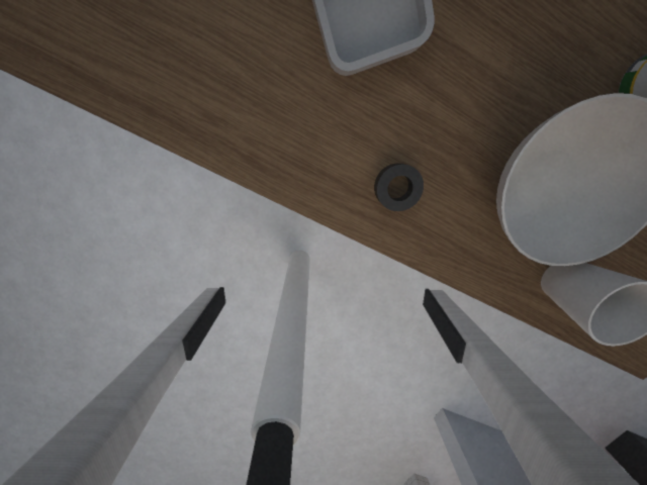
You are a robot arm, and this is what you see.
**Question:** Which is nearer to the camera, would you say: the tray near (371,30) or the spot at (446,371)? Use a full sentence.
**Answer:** Of the spot at (446,371) and the tray near (371,30), the one nearer the lens is the tray near (371,30).

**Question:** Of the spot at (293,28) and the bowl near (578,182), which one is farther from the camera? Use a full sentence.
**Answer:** Of the bowl near (578,182) and the spot at (293,28), the one sitting further away is the bowl near (578,182).

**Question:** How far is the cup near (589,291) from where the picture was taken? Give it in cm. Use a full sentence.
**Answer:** The estimated depth of the cup near (589,291) from the camera is 33.8 centimetres.

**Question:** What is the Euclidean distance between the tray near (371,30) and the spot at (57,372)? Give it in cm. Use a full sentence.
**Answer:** The vector from the tray near (371,30) to the spot at (57,372) has a length of 199.2 centimetres.

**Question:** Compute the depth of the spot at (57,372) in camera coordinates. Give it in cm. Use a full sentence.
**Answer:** From where the picture was taken, the spot at (57,372) is about 140.2 centimetres away.

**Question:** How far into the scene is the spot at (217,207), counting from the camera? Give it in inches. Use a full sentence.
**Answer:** The spot at (217,207) lies at roughly 44.1 inches from the camera.

